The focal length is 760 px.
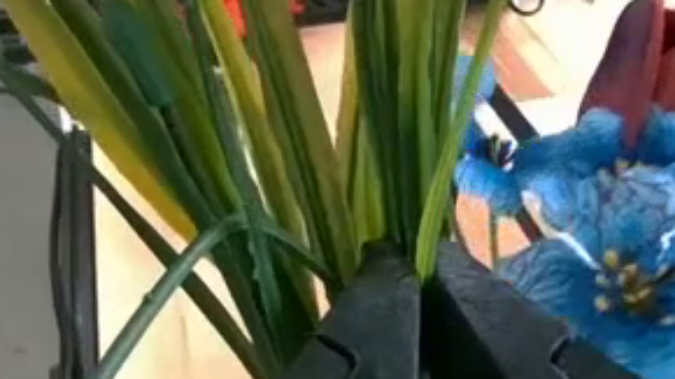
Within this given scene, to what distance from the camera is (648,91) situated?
14.8 centimetres

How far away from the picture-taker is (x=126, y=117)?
0.374 ft

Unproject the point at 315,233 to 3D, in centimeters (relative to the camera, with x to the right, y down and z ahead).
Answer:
(-0.3, 0.7, 11.9)

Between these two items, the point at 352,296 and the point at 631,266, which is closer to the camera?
the point at 352,296

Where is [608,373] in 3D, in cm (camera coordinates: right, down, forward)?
(2.4, 1.6, 6.7)

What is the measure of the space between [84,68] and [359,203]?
4.6 centimetres

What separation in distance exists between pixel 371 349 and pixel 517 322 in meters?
0.02

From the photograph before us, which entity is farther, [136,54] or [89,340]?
[89,340]

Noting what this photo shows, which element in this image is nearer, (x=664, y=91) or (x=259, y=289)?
(x=259, y=289)

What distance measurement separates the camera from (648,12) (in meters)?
0.15

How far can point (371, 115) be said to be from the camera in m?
0.11

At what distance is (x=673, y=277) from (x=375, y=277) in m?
0.04

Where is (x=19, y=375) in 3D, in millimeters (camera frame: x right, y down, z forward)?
(-557, 325, 1355)

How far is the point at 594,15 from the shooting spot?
745 millimetres

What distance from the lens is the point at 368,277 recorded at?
3.56 inches

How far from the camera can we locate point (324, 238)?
118mm

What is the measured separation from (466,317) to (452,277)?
1.1 centimetres

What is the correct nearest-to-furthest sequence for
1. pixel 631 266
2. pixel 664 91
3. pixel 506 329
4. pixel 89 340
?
pixel 506 329, pixel 631 266, pixel 664 91, pixel 89 340

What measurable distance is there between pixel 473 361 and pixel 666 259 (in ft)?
0.14

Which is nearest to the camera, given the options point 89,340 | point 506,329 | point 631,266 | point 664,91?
point 506,329

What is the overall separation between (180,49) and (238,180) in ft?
0.07

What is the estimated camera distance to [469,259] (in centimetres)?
9.7

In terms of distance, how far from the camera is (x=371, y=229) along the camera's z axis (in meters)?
0.12
